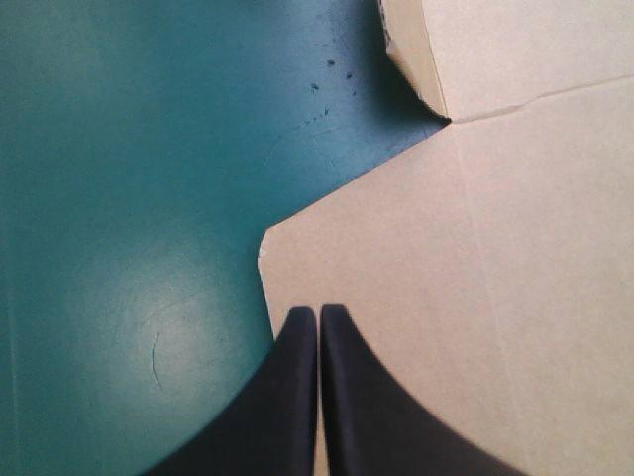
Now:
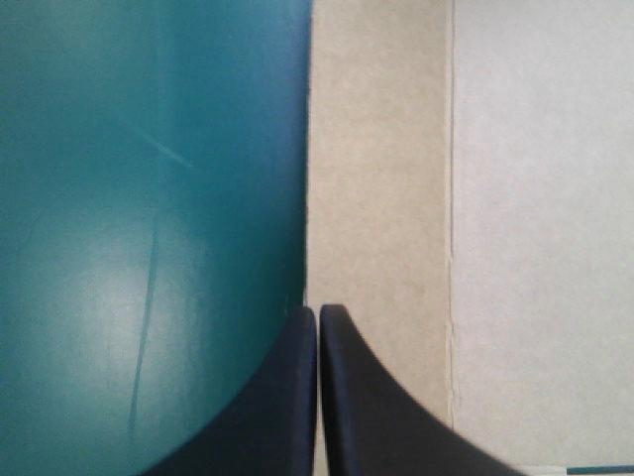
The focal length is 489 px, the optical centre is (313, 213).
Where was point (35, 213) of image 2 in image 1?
out of view
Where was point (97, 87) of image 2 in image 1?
out of view
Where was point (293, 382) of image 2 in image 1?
on the gripper
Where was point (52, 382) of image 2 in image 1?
out of view
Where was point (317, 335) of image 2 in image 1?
on the gripper
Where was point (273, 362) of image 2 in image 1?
on the gripper
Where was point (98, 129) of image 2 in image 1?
out of view
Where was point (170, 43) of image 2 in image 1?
out of view
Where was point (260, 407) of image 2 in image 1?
on the gripper
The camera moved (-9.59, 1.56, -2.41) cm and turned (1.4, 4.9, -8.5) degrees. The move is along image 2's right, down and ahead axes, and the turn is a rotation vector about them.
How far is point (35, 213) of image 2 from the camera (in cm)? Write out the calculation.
Same point in image 1: out of view, so can't triangulate
Depth ~ 25.6 cm
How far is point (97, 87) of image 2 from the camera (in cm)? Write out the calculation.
Same point in image 1: out of view, so can't triangulate
Depth ~ 25.8 cm
